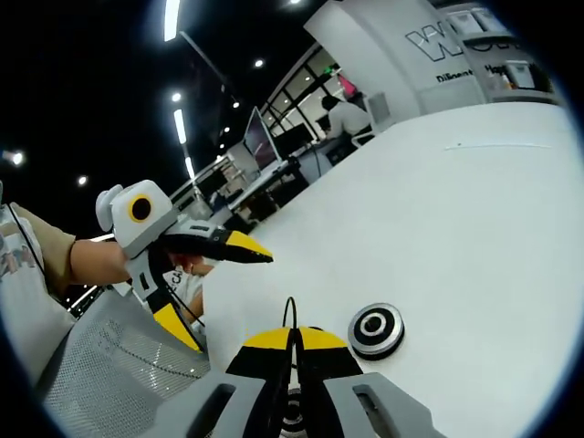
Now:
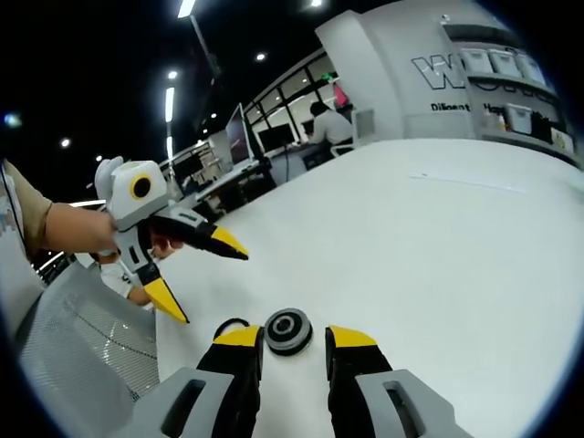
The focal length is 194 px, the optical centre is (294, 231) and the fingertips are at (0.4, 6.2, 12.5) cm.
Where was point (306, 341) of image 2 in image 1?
[398, 342]
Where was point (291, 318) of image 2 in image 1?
[382, 317]
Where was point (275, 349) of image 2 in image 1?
[364, 354]
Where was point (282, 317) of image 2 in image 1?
[368, 315]
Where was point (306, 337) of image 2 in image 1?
[399, 337]
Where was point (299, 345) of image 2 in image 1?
[391, 347]
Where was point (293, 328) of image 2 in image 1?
[385, 329]
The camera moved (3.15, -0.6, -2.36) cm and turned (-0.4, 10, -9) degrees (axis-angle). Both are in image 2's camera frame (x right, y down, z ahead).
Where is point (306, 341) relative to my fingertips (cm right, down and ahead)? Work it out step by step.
Same point in image 1: (398, 342)
Lens distortion: too large to triangulate
Estimated depth ≈ 14.2 cm
Right of the camera ≈ 1.0 cm
Down from the camera ≈ 9.1 cm
From the fingertips = (right, down, depth) − fingertips = (1.0, 9.1, 14.2) − (0.4, 6.2, 12.5) = (0.6, 2.9, 1.7) cm
If I closed now, would that point be between the fingertips? no
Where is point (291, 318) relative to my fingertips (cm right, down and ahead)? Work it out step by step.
Same point in image 1: (382, 317)
Lens distortion: too large to triangulate
Estimated depth ≈ 15.4 cm
Right of the camera ≈ -0.2 cm
Down from the camera ≈ 7.5 cm
From the fingertips = (right, down, depth) − fingertips = (-0.2, 7.5, 15.4) − (0.4, 6.2, 12.5) = (-0.6, 1.3, 2.9) cm
If I closed now, would that point be between the fingertips? no
